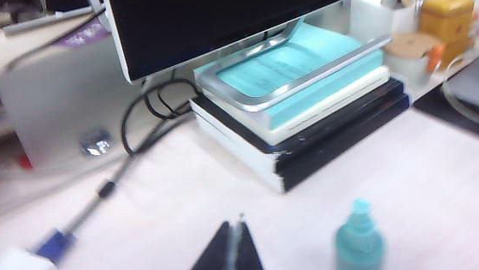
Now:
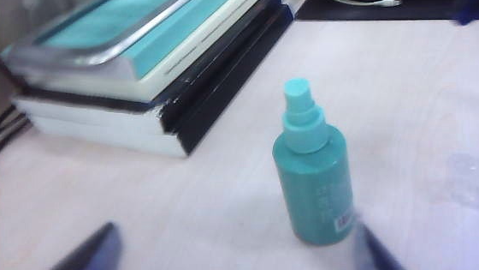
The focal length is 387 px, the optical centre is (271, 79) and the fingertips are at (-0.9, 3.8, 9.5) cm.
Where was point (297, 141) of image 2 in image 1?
[350, 239]
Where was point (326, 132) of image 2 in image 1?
[371, 243]
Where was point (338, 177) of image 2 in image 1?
out of view
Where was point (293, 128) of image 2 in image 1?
[350, 230]
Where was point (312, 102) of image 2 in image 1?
[368, 219]
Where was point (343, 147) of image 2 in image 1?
[382, 255]
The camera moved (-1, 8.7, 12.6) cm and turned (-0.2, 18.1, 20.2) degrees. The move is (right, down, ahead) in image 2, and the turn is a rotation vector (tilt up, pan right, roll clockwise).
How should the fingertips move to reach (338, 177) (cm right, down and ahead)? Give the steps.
Same point in image 1: out of view, so can't triangulate
Depth: about 23.6 cm
Right of the camera = (x - centre x) * depth / focal length = (338 - 271) * 23.6 / 387 = 4.1 cm
Down from the camera = (y - centre y) * depth / focal length = (177 - 79) * 23.6 / 387 = 6.0 cm
From the fingertips = (right, down, depth) - fingertips = (4.1, 6.0, 23.6) - (-0.9, 3.8, 9.5) = (5.0, 2.2, 14.1) cm
Would closing now pinch that exact spot? no
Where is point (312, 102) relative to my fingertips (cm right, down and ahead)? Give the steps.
Same point in image 1: (368, 219)
Lens distortion: small
Corrected for the turn = (368, 219) rotated by (0.2, -18.1, -20.2) degrees = (286, 192)
Disparity in y = 192 - 102 = 90 px
Pixels from centre = 192 - 79 = 113 px
Depth = (focal length * move down - pixels from centre * move ahead) / disparity = (387 * 8.7 - 113 * 12.6) / 90 = (3366.9 - 1423.8) / 90 = 1943.1 / 90 = 21.6 cm
Right of the camera = (x - centre x) * depth / focal length = (312 - 271) * 21.6 / 387 = 2.3 cm
Down from the camera = (y - centre y) * depth / focal length = (102 - 79) * 21.6 / 387 = 1.3 cm
From the fingertips = (right, down, depth) - fingertips = (2.3, 1.3, 21.6) - (-0.9, 3.8, 9.5) = (3.2, -2.5, 12.1) cm
Would closing now pinch that exact spot? no
